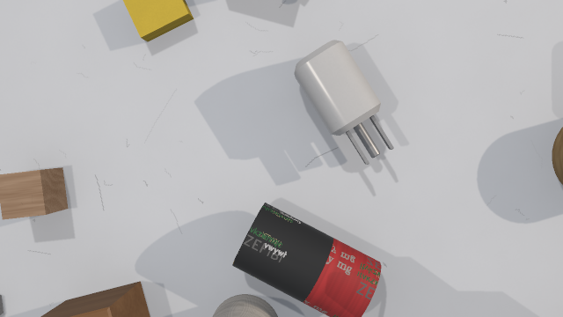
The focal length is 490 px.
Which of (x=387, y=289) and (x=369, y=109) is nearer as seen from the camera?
(x=369, y=109)

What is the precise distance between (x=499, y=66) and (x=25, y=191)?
234mm

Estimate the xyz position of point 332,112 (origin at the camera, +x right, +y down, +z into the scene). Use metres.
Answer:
(0.022, -0.020, 0.212)

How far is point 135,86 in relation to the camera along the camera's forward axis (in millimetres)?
248

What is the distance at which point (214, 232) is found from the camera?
0.814 feet

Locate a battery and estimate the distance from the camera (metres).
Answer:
(308,264), 0.213 metres

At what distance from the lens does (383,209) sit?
0.243 m

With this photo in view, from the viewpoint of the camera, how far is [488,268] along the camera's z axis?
0.790 ft

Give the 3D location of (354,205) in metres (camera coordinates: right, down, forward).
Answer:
(0.036, 0.023, 0.244)

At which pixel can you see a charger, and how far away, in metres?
[340, 94], 0.210 metres

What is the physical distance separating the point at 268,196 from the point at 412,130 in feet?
0.256

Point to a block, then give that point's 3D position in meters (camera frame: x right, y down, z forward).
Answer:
(32, 193), at (-0.117, 0.016, 0.231)

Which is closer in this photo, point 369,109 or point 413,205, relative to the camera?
point 369,109

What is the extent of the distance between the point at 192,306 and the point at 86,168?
89 mm

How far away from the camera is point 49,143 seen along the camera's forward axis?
252 mm

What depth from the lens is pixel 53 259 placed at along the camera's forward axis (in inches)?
9.99

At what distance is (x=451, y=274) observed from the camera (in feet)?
0.794

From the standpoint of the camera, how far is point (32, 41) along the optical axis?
9.86 inches

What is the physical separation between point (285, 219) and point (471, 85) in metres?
0.111
